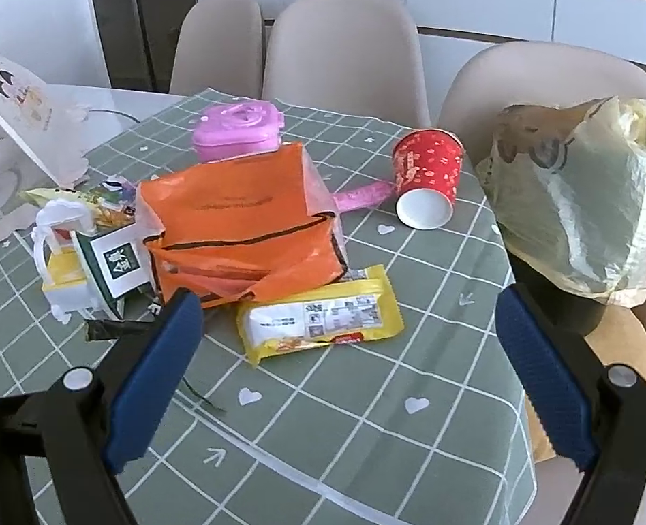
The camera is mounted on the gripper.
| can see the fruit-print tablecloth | No |
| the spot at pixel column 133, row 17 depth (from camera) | 152.1 cm |
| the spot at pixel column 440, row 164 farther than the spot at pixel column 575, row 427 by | 29.2 cm |
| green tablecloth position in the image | column 351, row 432 |
